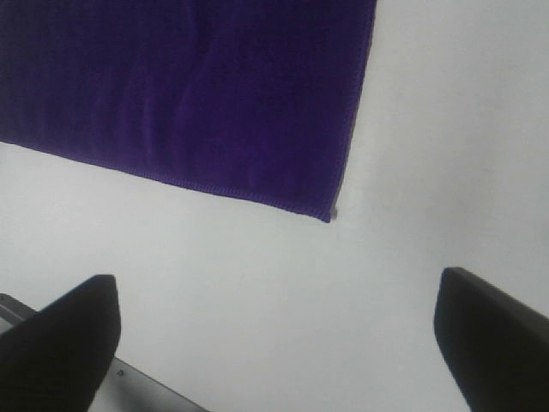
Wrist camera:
what depth is the spot at (371, 205) at
8.7 in.
Please report the distance between the lens and the spot at (239, 23).
9.4 in.
Where along the depth axis is the spot at (370, 334), counting from the camera?
9.1 in.
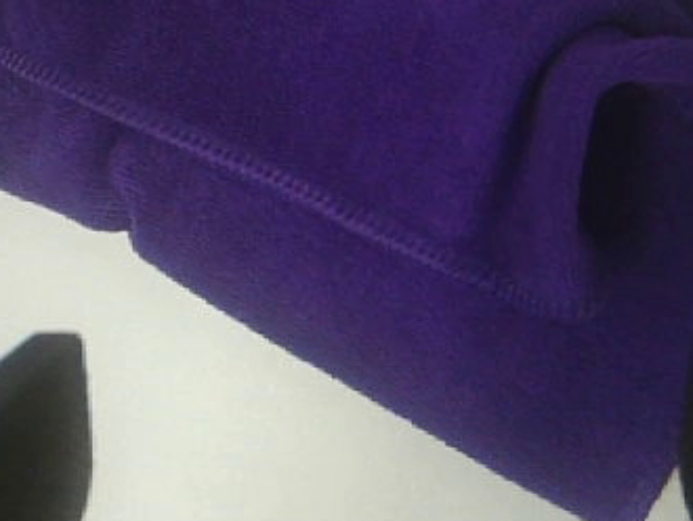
what depth is the spot at (339, 391) at
10.6 in.
Please report the distance between the lens and the spot at (601, 179).
9.3 in.
Where along the depth axis is the spot at (379, 219), counting from the camera?
10.0 in.
